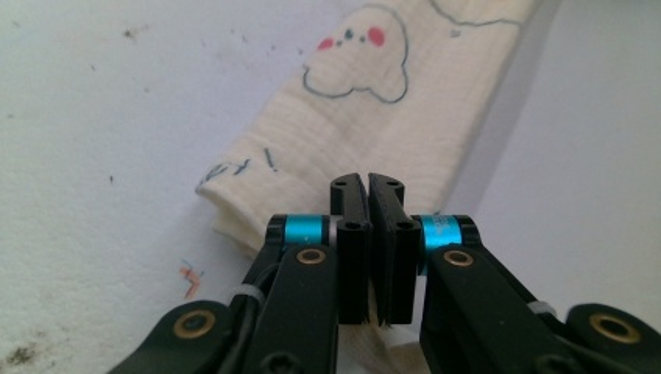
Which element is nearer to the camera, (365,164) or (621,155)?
(365,164)

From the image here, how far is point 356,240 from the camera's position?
0.08 meters

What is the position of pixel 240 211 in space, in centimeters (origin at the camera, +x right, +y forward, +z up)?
(-2.5, 9.4, -0.7)

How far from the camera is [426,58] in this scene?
6.67 inches

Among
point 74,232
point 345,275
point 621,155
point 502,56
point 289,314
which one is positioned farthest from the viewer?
point 502,56

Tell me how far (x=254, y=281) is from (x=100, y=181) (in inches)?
3.73

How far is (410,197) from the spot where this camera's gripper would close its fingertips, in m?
0.02

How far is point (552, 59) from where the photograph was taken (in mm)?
181

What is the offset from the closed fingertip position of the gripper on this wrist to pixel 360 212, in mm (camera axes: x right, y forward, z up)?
(-2, -30, 1)

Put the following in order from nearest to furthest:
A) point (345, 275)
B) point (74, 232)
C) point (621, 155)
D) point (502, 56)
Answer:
point (345, 275) < point (74, 232) < point (621, 155) < point (502, 56)

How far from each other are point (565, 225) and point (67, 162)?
0.20 meters

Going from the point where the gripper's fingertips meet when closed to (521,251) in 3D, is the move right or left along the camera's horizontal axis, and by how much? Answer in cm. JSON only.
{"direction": "right", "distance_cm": 6.0}

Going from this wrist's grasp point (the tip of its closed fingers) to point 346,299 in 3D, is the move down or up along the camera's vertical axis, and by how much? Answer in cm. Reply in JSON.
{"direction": "down", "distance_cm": 1.9}

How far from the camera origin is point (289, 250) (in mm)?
74

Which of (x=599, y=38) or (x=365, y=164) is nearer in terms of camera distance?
(x=365, y=164)

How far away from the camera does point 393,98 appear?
0.15m

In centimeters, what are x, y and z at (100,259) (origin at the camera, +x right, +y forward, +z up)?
(-7.7, 11.3, -2.4)

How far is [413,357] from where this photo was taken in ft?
0.28

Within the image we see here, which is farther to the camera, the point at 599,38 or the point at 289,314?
the point at 599,38

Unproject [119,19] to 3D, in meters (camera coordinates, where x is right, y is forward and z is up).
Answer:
(-0.112, 0.178, 0.089)

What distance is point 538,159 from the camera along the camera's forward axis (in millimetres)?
146

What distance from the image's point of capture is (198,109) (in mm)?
149

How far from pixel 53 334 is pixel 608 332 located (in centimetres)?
13.8

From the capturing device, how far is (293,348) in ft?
0.16

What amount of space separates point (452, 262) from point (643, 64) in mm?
202

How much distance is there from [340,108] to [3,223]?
0.13m

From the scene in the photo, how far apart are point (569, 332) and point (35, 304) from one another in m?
0.14
